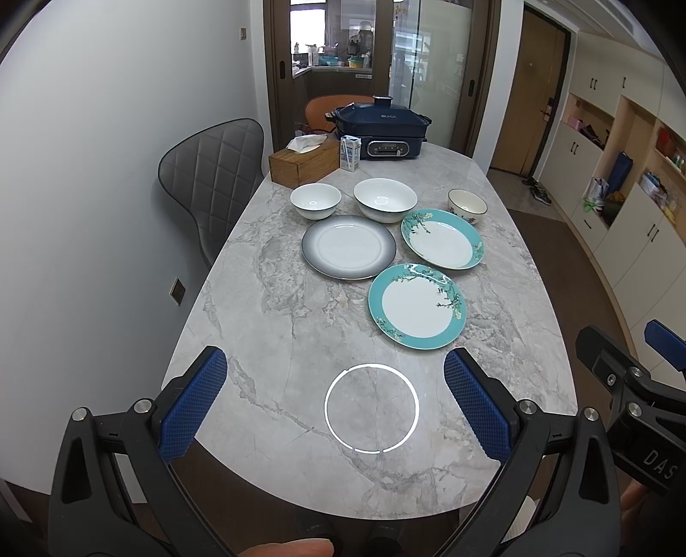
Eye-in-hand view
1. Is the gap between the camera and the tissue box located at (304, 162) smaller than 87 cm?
yes
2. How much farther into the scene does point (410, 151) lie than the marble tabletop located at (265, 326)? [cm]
41.3
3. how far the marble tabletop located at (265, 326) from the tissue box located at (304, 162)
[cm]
46.2
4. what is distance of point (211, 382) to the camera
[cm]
10.1
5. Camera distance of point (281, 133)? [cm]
187.4
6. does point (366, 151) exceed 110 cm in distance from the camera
no
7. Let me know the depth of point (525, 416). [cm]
6.3
